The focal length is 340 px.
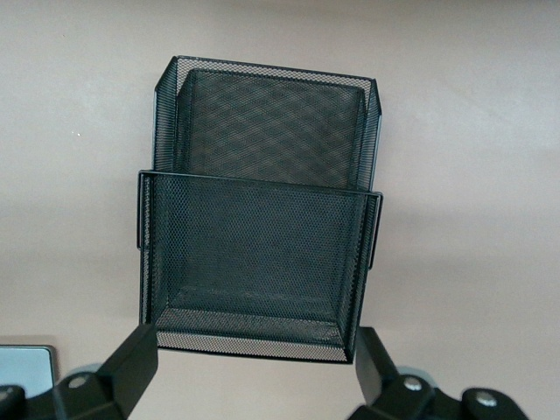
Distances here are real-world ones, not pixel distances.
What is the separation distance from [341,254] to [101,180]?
37.0 centimetres

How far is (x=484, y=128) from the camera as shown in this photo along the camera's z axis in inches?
19.35

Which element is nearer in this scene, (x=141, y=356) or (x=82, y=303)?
(x=141, y=356)

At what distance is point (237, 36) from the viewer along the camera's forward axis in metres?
0.466

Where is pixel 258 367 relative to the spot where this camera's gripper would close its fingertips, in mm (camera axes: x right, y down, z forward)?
(-28, 196, 387)

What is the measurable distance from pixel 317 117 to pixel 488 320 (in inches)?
16.76

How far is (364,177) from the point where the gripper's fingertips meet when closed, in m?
0.294

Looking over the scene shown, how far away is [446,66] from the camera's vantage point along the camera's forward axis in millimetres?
476

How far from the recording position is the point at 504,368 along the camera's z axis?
0.559 meters

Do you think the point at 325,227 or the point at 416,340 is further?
the point at 416,340

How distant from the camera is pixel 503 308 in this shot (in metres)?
0.540

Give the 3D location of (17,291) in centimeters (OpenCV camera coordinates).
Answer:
(-41.4, 12.6, 52.5)

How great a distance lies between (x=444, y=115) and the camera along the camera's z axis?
0.488 metres

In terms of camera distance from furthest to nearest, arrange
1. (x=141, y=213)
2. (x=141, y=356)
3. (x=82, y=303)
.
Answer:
(x=82, y=303), (x=141, y=213), (x=141, y=356)

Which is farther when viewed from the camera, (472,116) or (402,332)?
(402,332)

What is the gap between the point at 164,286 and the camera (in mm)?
444

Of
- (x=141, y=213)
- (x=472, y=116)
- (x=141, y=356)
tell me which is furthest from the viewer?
(x=472, y=116)

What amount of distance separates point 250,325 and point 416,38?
1.479ft

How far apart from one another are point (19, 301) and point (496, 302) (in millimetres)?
757

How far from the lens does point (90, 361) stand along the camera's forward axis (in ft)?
1.794

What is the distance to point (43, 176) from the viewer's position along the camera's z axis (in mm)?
495

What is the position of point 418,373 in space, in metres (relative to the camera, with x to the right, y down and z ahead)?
(0.226, 0.269, 0.557)

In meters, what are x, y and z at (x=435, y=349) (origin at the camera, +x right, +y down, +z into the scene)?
(0.251, 0.226, 0.550)

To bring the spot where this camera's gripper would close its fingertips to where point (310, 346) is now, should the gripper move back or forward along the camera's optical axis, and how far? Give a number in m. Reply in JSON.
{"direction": "forward", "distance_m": 0.239}

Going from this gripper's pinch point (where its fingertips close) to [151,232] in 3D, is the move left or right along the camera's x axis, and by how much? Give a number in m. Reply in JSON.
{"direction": "left", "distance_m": 0.138}

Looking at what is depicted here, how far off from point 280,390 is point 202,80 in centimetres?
50.1

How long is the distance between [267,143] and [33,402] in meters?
0.422
